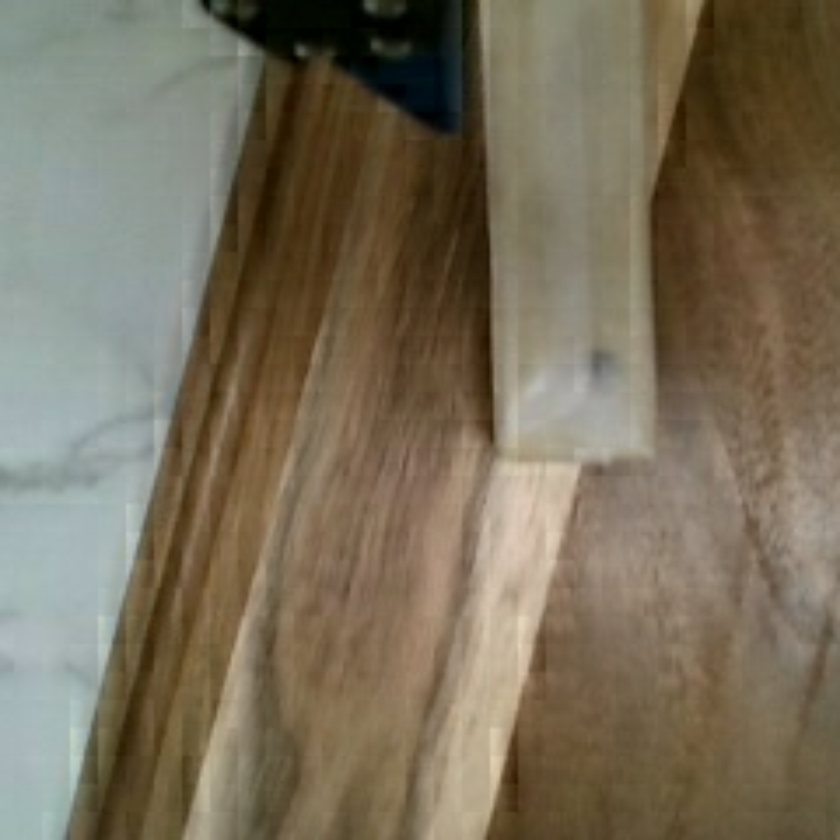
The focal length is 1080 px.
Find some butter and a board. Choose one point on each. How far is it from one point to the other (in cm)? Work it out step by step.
Butter: at (568, 225), depth ≈ 20.5 cm
Board: at (813, 579), depth ≈ 23.3 cm
Difference across the image ≈ 9.0 cm
Depth difference = 23.3 - 20.5 = 2.8 cm
Distance = sqrt(difference across the image^2 + depth difference^2) = sqrt(9.0^2 + 2.8^2) = 9.4 cm
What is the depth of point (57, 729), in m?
0.26
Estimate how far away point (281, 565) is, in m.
0.24
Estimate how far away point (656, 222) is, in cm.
23.5
